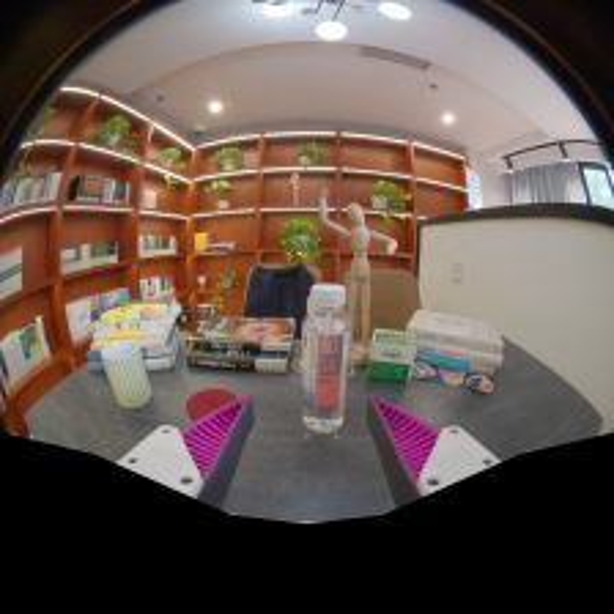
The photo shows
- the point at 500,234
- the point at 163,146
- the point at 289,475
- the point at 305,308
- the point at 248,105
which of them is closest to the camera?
the point at 289,475

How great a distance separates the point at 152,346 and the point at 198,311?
8.161 feet

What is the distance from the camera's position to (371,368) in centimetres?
42.9

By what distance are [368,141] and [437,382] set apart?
2.516m

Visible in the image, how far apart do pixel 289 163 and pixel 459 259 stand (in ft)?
6.703

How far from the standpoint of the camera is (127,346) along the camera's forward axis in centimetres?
33.0

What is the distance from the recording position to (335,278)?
2.459 metres

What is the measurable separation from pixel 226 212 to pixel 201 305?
3.807ft

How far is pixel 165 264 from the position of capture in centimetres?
229.5

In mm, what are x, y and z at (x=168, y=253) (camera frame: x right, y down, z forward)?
(-1470, -548, 2166)

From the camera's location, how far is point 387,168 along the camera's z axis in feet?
7.042

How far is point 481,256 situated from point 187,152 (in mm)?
2952

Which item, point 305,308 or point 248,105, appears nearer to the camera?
point 305,308

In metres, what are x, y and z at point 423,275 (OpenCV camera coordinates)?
(0.652, -0.171, 1.243)

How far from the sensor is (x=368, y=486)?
201mm

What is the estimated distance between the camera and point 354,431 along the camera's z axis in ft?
0.970

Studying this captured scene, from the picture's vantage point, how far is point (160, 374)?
1.346ft

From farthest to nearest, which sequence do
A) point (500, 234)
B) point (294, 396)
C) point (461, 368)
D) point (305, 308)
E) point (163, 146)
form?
1. point (163, 146)
2. point (305, 308)
3. point (500, 234)
4. point (461, 368)
5. point (294, 396)

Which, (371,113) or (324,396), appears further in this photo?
(371,113)

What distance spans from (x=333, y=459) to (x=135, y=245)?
200.6cm

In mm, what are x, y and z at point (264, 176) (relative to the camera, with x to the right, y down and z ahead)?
(-464, -1357, 2236)

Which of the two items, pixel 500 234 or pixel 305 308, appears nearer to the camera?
pixel 500 234

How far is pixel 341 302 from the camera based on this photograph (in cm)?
25.8
